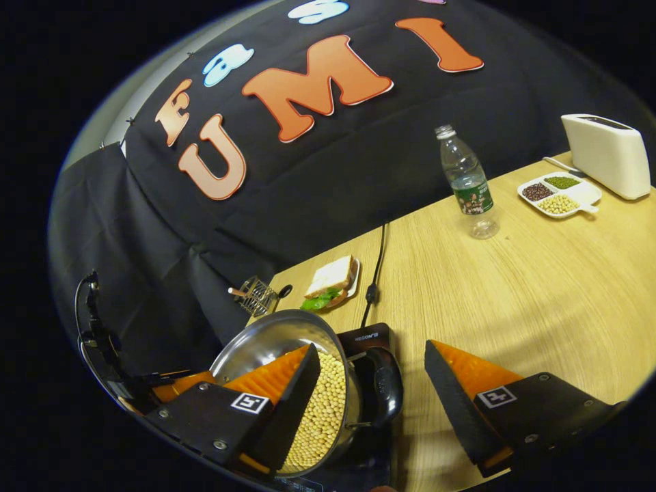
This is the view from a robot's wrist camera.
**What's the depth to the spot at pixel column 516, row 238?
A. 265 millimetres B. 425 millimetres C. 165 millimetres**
A

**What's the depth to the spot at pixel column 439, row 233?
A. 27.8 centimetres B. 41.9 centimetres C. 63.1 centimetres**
B

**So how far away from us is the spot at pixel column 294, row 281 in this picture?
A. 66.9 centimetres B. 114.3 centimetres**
A

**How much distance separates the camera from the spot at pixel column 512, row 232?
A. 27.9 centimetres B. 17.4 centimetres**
A

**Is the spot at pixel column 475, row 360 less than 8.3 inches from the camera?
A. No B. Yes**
B

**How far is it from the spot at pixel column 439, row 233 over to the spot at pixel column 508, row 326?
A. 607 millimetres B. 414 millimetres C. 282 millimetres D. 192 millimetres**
C

